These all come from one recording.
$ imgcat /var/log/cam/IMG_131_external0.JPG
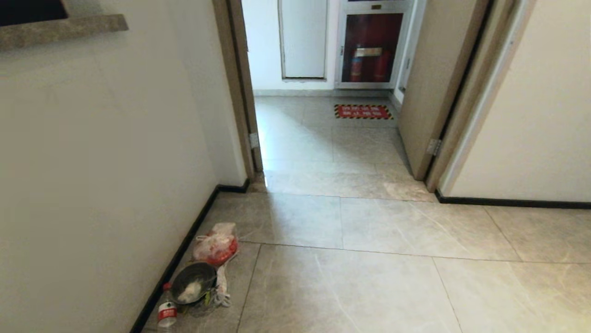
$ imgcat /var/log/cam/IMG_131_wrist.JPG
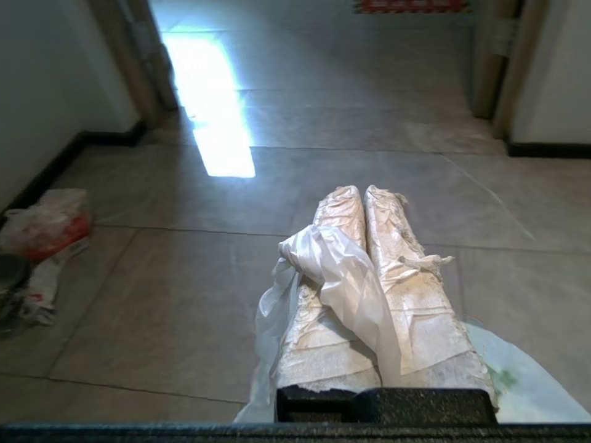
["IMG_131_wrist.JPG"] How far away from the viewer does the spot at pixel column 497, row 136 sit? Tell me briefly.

I'd estimate 1.196 m.

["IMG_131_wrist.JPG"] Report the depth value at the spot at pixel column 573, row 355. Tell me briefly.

It's roughly 0.709 m from the lens.

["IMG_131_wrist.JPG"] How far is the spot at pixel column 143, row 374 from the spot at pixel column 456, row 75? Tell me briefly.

It comes to 1.454 m.

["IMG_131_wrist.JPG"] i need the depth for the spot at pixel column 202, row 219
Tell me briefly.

About 1.095 m.

